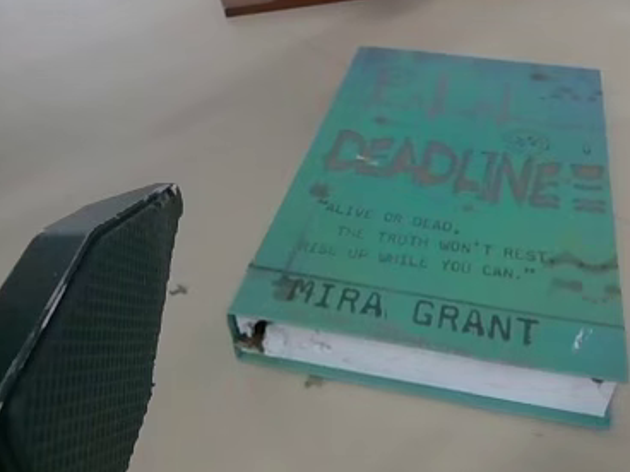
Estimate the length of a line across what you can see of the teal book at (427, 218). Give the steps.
Actual size ≈ 15.4 cm
Endpoints: (287, 194), (617, 252)
Size in the image = sqrt((617 - 287)^2 + (252 - 194)^2) = 335 px
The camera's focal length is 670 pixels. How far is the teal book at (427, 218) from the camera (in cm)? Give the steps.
Depth = focal length * actual size / size in the image = 670 * 15.4 / 335 = 30.8 cm
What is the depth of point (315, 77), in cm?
47.2
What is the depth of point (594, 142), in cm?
35.4
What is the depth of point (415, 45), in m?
0.50
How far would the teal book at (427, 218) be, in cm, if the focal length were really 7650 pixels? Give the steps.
Depth = focal length * actual size / size in the image = 7650 * 15.4 / 335 = 351.7 cm
